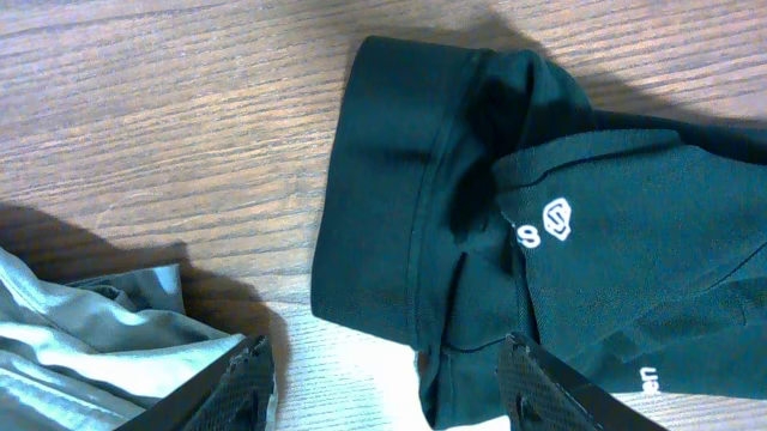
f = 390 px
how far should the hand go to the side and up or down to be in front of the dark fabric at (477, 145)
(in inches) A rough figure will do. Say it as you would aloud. two inches to the right / zero inches up
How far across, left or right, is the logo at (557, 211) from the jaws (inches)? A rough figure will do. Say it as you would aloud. three inches to the right
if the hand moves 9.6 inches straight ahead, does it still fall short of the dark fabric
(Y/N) N
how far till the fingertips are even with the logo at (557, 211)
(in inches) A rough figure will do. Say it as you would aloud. four inches
